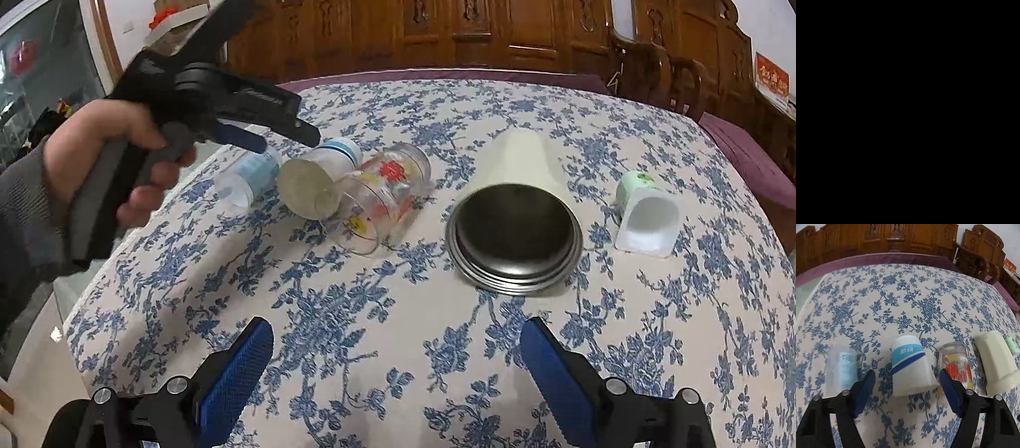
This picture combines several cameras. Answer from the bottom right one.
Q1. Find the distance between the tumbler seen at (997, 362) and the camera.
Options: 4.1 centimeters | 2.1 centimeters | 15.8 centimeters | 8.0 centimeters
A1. 15.8 centimeters

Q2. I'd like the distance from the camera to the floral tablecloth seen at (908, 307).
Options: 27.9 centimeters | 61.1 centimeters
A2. 27.9 centimeters

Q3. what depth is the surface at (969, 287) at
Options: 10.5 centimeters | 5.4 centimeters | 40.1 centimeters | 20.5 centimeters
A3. 40.1 centimeters

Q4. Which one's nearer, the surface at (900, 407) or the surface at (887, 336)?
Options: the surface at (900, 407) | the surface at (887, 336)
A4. the surface at (900, 407)

